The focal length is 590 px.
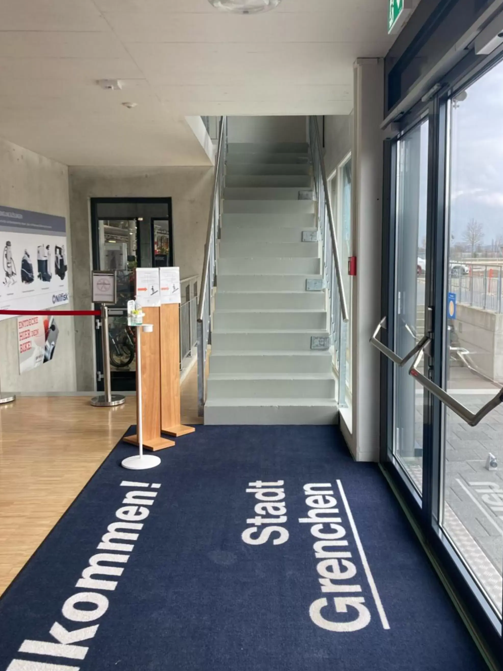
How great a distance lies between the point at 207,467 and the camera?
420 cm

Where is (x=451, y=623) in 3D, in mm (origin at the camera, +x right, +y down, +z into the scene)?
(820, 1179, 2436)

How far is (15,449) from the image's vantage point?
4.67m

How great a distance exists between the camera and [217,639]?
93.2 inches

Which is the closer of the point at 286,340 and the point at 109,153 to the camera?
the point at 286,340

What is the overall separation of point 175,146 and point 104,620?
575cm

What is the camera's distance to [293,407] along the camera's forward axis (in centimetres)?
513

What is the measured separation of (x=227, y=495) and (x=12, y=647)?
5.26 feet

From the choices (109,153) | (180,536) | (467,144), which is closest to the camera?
(467,144)

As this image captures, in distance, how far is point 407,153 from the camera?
12.0ft

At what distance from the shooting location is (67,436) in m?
4.96

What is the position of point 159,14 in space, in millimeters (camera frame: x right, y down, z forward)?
(-489, -1704, 3111)

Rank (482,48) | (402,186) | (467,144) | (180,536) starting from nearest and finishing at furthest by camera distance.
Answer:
(482,48)
(467,144)
(180,536)
(402,186)

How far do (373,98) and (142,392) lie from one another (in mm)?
2735

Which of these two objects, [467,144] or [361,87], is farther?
[361,87]

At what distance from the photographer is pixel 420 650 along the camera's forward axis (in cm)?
228

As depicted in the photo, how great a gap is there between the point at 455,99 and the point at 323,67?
1666mm

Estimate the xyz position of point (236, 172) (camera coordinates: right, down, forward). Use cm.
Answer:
(-21, -229, 825)

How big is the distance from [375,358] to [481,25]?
2.55m

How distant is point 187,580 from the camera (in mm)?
2802

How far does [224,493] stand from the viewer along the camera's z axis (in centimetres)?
377

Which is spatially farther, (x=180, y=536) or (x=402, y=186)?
(x=402, y=186)

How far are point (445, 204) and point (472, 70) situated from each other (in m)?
0.64
